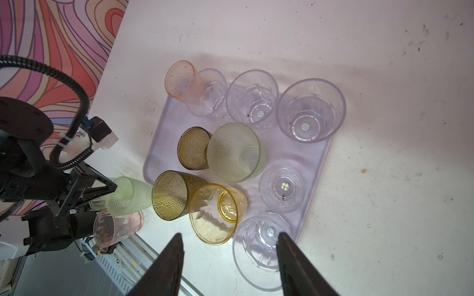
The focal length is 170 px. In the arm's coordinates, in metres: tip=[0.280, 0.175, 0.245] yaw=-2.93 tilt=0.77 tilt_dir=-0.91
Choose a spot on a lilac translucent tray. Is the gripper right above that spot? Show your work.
Lilac translucent tray: at (303, 156)
Spot straight below the gripper: (274, 202)
Gap right in the image ≈ 0.056 m
Gap up in the image ≈ 0.073 m
Image right, in the arm's axes = (cos(yaw), sin(yaw)) = (cos(-2.93), sin(-2.93)) = (-0.978, -0.210)
Image up, in the arm's axes = (-sin(yaw), cos(yaw)) = (0.210, -0.978)
Move = gap right × image right + gap up × image up = 0.056 × (-0.978, -0.210) + 0.073 × (0.210, -0.978) = (-0.039, -0.083) m
Target = tip + move = (0.280, 0.175) + (-0.039, -0.083) = (0.241, 0.092) m
Length of the move = √((-0.039)² + (-0.083)²) = 0.092 m
Lined up (within 0.02 m)? 0.092 ≥ 0.02, so no
